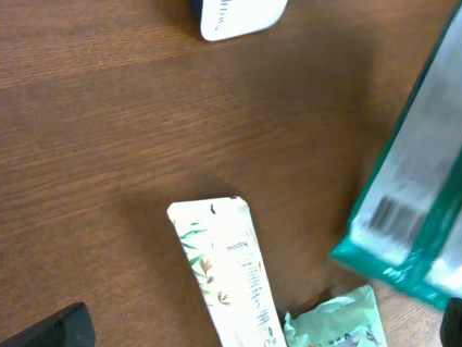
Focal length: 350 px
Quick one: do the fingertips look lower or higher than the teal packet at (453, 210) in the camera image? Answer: In the camera image, the fingertips appear lower than the teal packet at (453, 210).
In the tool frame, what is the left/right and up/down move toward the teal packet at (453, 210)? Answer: Move the gripper 14.3 centimeters right and 5.7 centimeters down.
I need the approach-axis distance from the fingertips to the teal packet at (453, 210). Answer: Close to 16.9 centimeters.
